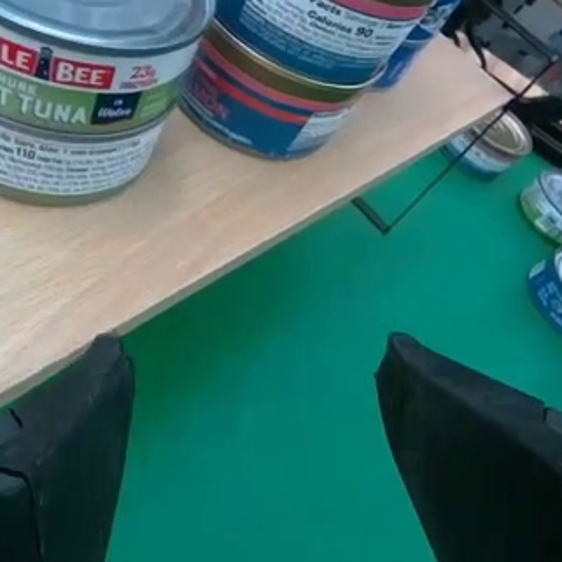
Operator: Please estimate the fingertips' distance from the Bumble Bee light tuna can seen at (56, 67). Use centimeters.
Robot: 7 cm.
